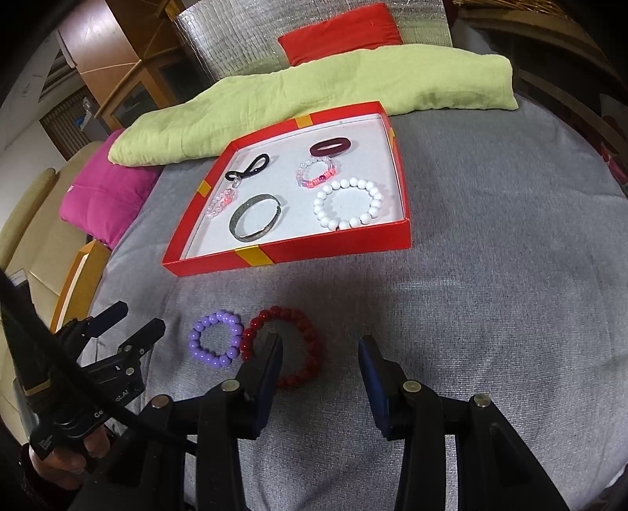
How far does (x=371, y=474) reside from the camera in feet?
0.35

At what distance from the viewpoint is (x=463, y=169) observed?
0.20m

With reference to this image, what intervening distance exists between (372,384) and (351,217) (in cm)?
14.9

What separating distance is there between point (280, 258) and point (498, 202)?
20.8 centimetres

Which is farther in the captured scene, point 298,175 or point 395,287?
point 298,175

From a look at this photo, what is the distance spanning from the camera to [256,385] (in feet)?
0.27

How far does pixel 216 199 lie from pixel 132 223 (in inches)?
11.22

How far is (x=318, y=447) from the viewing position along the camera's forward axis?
125mm

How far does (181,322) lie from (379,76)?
18.07 inches

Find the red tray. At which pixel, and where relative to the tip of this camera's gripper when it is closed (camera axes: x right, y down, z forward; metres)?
[334,245], offset (0.011, -0.060, 0.052)

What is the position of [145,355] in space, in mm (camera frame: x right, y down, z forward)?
(-197, 90, 212)

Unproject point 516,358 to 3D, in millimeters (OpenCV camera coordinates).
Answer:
(125, 51, 107)

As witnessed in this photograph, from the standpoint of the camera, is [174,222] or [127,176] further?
[127,176]

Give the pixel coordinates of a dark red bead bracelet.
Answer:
(298, 316)

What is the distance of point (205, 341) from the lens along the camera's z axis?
0.19 meters

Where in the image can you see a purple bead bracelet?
[220, 314]

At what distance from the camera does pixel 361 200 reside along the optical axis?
0.690 ft

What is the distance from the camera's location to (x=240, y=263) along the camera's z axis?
0.21m

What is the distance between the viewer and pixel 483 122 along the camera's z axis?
0.797ft

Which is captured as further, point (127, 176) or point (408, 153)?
point (127, 176)
